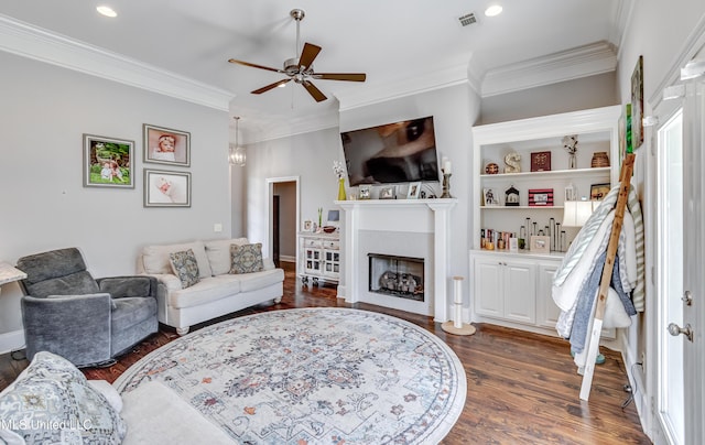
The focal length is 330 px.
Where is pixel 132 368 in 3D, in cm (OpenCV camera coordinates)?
(-186, 124, 281)

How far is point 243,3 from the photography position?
9.21ft

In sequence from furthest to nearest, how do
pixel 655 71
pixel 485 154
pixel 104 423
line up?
pixel 485 154 > pixel 655 71 > pixel 104 423

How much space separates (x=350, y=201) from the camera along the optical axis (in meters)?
4.80

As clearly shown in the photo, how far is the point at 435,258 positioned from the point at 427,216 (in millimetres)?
543

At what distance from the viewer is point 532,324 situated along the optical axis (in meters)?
3.62

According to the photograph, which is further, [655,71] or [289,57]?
[289,57]

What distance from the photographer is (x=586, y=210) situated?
3.17 metres

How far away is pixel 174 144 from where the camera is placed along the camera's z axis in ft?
14.8

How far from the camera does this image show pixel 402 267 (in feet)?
15.5

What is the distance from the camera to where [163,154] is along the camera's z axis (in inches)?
173

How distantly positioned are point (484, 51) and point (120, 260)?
4856 mm

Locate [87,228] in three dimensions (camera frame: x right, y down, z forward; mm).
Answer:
(-2966, 68, 3709)

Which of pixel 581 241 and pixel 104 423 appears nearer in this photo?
pixel 104 423

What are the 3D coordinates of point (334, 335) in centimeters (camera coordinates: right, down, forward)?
(-19, 120, 351)

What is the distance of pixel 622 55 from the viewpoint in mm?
3152

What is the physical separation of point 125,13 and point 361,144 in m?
2.86

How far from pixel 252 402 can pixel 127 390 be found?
99 centimetres

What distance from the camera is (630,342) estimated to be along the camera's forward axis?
2701 millimetres

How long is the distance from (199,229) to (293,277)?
232 centimetres

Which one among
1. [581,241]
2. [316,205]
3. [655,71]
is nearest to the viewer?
[655,71]

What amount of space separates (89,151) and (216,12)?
218cm

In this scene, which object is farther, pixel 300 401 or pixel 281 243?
pixel 281 243
